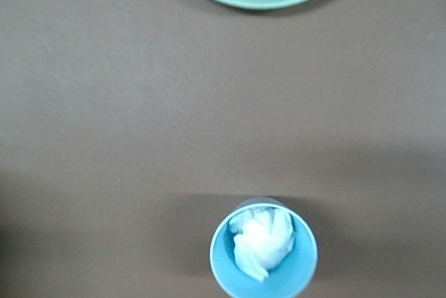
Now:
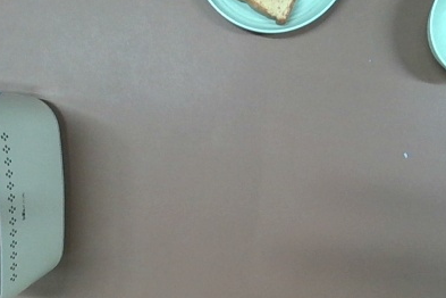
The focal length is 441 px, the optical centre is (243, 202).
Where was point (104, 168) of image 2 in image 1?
[41, 244]
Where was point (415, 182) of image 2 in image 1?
out of view
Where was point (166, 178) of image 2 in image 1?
[135, 248]
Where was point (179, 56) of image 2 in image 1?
[133, 60]
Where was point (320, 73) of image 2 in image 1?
[356, 63]
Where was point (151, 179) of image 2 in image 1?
[113, 252]
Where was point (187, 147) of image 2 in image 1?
[162, 199]
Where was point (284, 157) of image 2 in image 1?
[312, 198]
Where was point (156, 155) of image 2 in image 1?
[115, 216]
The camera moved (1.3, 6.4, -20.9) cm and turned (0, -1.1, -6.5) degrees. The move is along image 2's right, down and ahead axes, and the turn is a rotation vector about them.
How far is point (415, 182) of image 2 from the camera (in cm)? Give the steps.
In image 1: out of view, so can't triangulate
Depth by eye ≈ 59.2 cm
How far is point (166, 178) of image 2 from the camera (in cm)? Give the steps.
In image 1: (135, 248)
Lens distortion: small
Without the rotation = (135, 248) rotated by (0, 1.1, 6.5) degrees = (139, 236)
Parallax in y = 236 - 178 = 58 px
Pixels from centre = 236 - 202 = 34 px
Depth = (focal length * move down - pixels from centre * move ahead) / parallax = (441 * 6.4 - 34 * (-20.9)) / 58 = (2822.4 - (-710.6)) / 58 = 3533 / 58 = 60.9 cm
